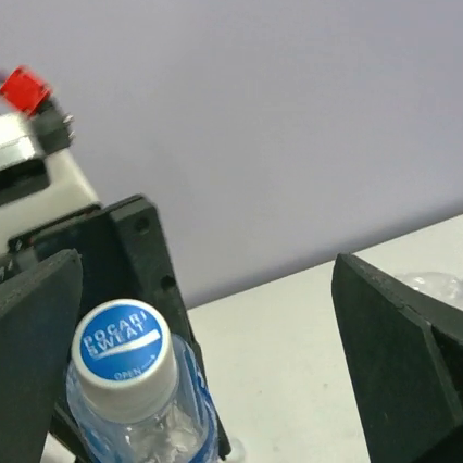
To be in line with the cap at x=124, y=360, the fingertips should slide 24 mm to the left.
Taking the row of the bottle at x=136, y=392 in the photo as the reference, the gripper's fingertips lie above it.
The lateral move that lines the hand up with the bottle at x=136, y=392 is 21 mm to the left.
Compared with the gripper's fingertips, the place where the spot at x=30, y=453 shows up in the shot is lower.
